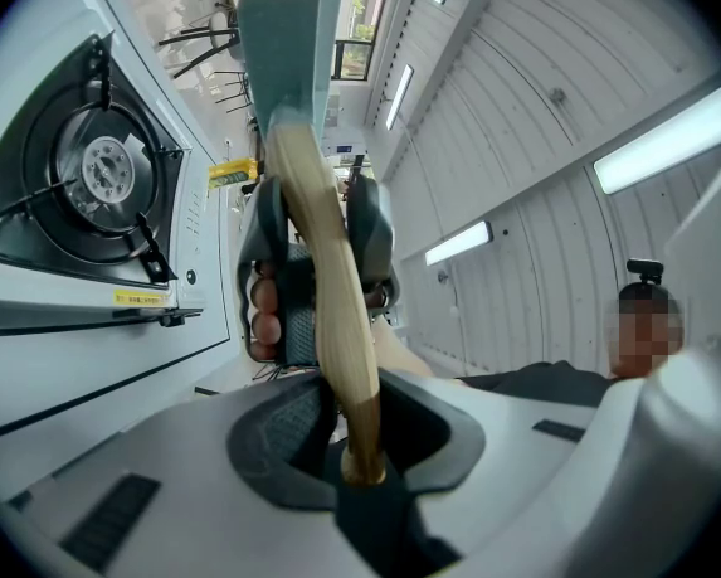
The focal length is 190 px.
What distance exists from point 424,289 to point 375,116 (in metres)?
4.166

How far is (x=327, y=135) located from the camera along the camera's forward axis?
379.2 cm

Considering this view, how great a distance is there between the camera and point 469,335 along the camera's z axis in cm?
249.9

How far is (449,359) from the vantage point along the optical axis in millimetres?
2973

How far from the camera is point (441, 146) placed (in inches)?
85.05

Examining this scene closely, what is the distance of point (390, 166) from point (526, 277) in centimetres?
331.1

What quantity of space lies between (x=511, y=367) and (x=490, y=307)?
0.739 m

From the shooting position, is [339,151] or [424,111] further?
[339,151]

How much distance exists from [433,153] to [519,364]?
3.002 metres

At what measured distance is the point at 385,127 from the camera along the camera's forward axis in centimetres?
331.1

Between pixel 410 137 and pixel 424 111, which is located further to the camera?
pixel 410 137

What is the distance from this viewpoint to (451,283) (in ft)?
9.043

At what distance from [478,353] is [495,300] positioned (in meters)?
0.839

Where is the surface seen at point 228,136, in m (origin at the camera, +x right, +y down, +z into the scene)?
(-1.743, -2.019, 1.750)

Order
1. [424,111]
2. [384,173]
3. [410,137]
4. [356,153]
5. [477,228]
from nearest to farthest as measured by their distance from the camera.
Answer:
[477,228] < [424,111] < [410,137] < [384,173] < [356,153]

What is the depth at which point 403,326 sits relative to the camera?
13.178 feet

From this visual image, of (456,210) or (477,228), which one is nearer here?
(477,228)

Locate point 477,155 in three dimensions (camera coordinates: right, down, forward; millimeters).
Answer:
(1333, -1476, 1667)

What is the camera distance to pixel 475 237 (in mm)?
1660

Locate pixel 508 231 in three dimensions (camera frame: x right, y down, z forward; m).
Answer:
(1.511, -0.569, 1.609)

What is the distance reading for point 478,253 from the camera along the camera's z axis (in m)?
2.098

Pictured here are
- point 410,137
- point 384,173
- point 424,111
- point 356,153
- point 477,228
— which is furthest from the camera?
point 356,153

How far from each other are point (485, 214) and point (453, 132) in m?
1.240
